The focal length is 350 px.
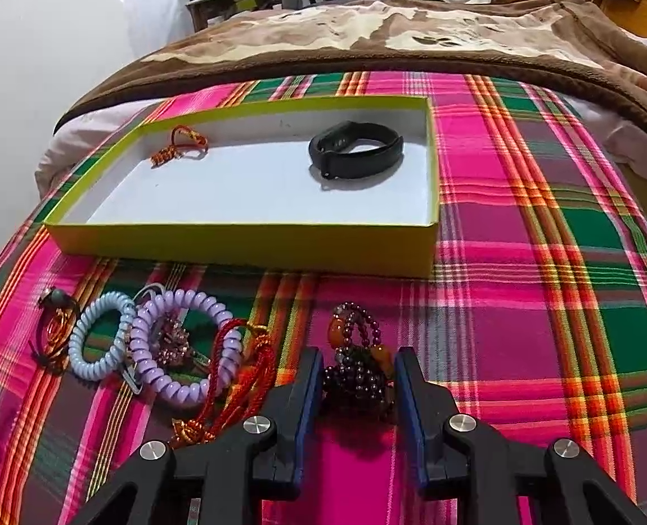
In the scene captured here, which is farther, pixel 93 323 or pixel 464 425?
pixel 93 323

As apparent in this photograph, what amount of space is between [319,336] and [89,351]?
0.134m

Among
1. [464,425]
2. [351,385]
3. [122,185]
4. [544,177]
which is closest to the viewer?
[464,425]

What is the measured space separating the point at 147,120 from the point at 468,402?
47.5cm

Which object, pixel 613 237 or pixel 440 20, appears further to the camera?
pixel 440 20

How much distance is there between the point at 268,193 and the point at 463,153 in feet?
0.463

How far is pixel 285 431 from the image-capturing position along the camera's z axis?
0.073 m

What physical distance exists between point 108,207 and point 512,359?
1.010ft

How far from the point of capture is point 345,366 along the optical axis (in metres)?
0.112

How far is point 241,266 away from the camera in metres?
0.183

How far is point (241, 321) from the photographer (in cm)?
14.1

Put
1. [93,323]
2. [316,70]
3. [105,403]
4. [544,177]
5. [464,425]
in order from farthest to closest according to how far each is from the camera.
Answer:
[316,70] > [544,177] > [93,323] > [105,403] > [464,425]

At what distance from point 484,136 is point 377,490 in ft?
0.829

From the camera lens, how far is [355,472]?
0.349 feet

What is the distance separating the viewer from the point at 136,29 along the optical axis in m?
1.464

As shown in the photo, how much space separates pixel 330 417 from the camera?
12.2 cm

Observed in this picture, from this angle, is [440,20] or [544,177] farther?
[440,20]

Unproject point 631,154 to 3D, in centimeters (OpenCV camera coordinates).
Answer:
(51.6, -19.2, 39.2)

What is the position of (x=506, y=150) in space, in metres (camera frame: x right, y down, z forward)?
(0.135, -0.086, 0.225)

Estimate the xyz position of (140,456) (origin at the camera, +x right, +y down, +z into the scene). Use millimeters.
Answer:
(-40, 41, 58)

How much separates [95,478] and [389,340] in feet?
0.502

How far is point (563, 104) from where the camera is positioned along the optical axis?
27.4 cm

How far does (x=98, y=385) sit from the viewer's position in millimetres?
144
